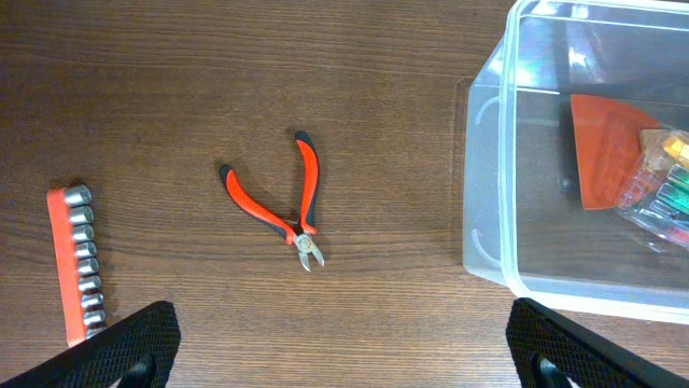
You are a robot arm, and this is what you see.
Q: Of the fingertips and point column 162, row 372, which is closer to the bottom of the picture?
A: point column 162, row 372
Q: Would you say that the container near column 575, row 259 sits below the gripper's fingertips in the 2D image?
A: no
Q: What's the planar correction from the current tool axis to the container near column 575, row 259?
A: right: 18.7 cm / down: 9.9 cm
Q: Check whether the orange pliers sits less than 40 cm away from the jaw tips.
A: yes
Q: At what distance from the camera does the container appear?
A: 28.3 cm
